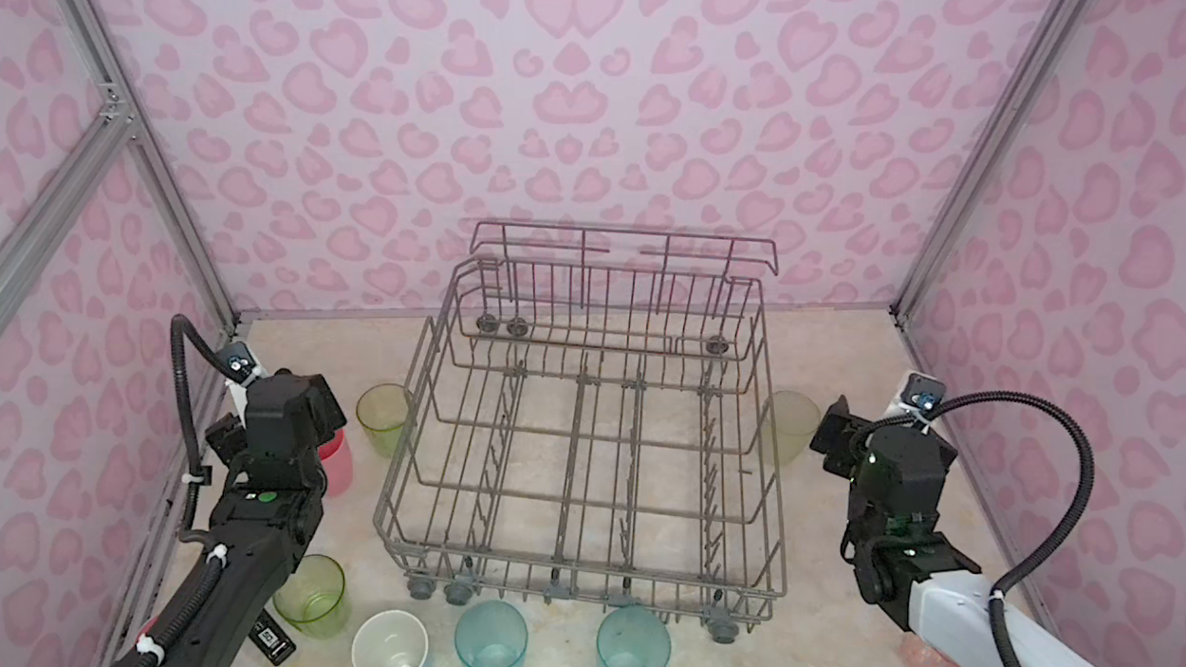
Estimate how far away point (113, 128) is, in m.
0.897
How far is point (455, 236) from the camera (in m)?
1.147
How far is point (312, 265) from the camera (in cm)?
118.8
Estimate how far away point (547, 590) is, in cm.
82.8
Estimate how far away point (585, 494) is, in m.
0.969
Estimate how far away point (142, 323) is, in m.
1.026
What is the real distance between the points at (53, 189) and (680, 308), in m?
0.845
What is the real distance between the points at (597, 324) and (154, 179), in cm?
69.6
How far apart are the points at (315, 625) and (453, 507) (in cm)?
22.9
